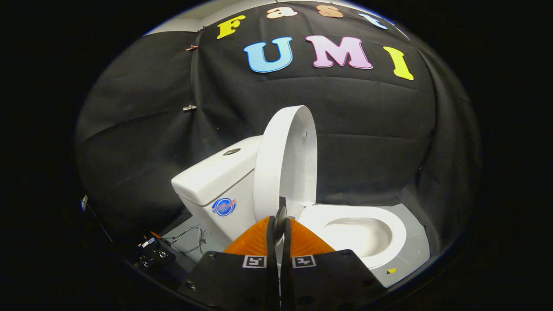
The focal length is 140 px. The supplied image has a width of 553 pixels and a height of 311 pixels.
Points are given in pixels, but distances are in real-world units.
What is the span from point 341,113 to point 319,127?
0.159 meters

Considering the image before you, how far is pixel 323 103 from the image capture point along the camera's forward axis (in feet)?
2.273

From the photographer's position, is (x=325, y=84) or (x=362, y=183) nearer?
(x=325, y=84)

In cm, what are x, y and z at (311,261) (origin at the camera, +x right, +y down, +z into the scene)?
(1.8, 6.8, 6.1)

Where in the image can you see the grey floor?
(416,253)

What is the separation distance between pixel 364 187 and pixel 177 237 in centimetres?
148.6

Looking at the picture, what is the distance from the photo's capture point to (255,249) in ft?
0.266

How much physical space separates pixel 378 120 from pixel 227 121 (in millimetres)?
970

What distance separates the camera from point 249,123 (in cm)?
87.9

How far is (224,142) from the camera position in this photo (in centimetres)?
101.5

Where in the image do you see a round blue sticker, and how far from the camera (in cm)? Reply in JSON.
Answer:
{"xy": [224, 206], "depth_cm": 22.0}

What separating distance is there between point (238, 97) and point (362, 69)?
797 mm

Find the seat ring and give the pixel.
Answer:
(395, 224)

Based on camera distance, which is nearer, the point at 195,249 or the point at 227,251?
the point at 227,251

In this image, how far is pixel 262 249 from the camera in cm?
8.2

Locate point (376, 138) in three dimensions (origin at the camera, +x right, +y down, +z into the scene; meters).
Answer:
(0.563, -0.156, 0.682)

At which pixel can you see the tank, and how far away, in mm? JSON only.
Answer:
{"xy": [211, 179], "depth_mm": 201}

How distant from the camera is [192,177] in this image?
0.213 m

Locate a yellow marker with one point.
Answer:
(391, 271)

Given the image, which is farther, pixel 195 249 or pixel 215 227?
pixel 195 249

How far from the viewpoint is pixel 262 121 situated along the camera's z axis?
0.847 metres

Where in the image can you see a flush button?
(231,152)

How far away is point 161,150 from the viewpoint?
75.2cm
